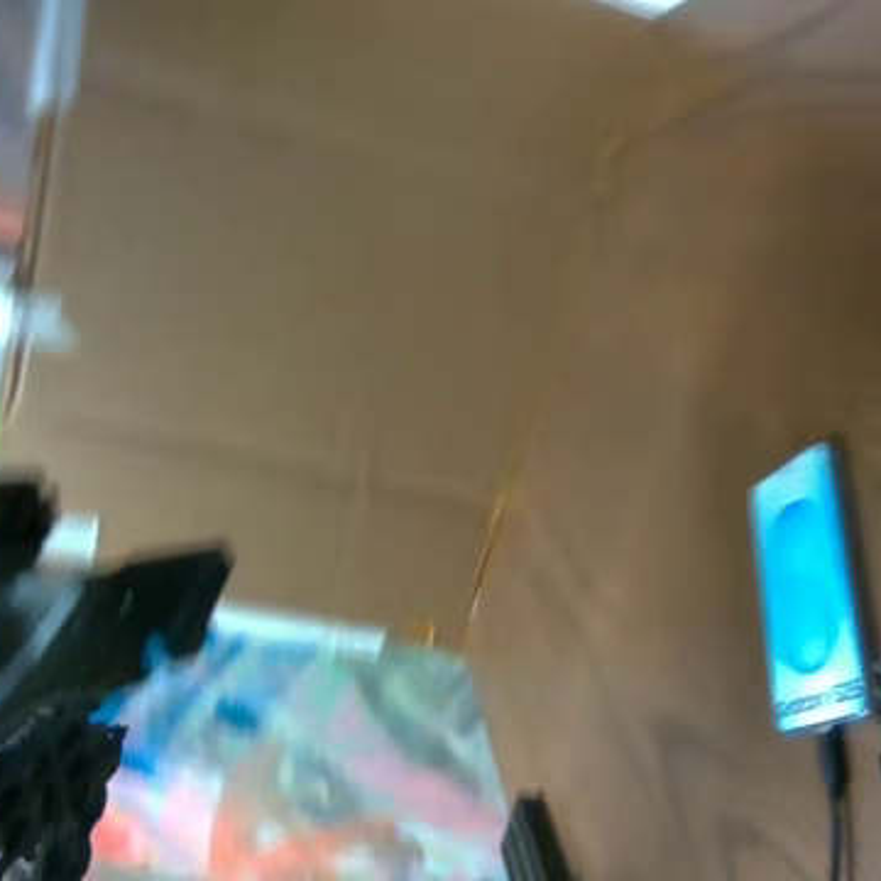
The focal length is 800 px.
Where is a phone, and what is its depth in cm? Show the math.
Pixel: (818, 659)
Opposite edges: (794, 459), (824, 726)
Span in pixels = √((824 − 794)² + (726 − 459)²) = 269 px
Actual span ≈ 14.1 cm
Depth = focal length × actual span / span in pixels = 800 × 14.1 / 269 = 41.9 cm
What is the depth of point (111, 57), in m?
0.80
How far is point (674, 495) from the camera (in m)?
0.59
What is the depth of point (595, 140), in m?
0.90
